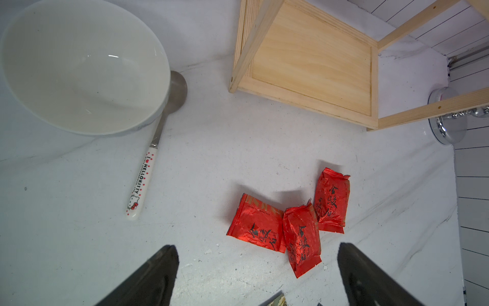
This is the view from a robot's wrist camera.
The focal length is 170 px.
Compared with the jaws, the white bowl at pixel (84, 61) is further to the left in the image.
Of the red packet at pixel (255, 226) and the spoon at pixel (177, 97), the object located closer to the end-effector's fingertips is the red packet.
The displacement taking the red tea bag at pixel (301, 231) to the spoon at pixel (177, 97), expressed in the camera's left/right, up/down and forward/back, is 0.167 meters left, 0.172 meters up and 0.024 meters back.
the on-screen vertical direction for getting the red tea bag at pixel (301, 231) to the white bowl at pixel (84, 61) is up
